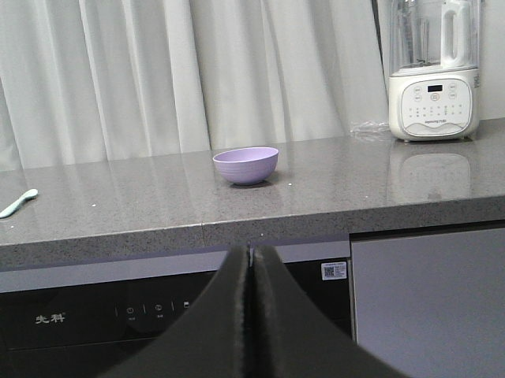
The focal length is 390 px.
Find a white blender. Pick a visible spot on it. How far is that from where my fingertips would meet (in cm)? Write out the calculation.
Where the fingertips would meet: at (252, 273), depth ≈ 12.0 cm
White blender: at (434, 71), depth ≈ 95.0 cm
Forward = object depth − fingertip depth = 95.0 − 12.0 = 83.0 cm
Right of the fingertips ≈ 43.9 cm
Down from the fingertips ≈ -28.5 cm
Straight-line distance = √(forward² + right² + down²) = √(83.0² + 43.9² + (-28.5)²) = 98.1 cm
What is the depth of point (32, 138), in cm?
122.4
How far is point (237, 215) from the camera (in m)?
0.614
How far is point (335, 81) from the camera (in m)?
1.182
